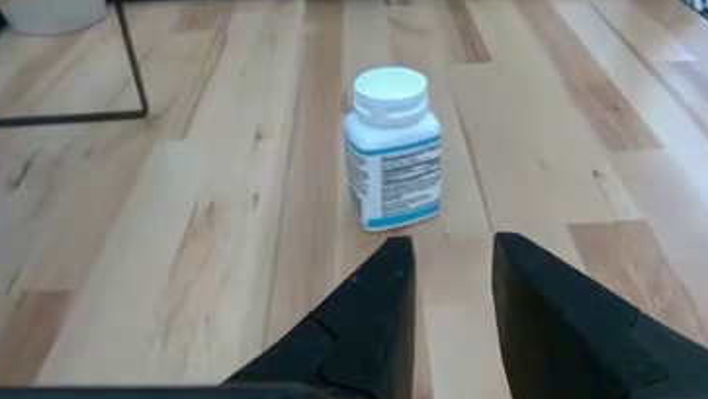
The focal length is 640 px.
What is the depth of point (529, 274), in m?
0.087
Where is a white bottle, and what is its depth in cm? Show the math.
Position in the image: (394, 133)
Endpoints: (347, 148), (441, 148)
Span in pixels = 441 − 347 = 94 px
Real span ≈ 5.1 cm
Depth = focal length × real span / span in pixels = 640 × 5.1 / 94 = 34.7 cm
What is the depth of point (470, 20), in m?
0.646
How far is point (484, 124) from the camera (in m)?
0.465
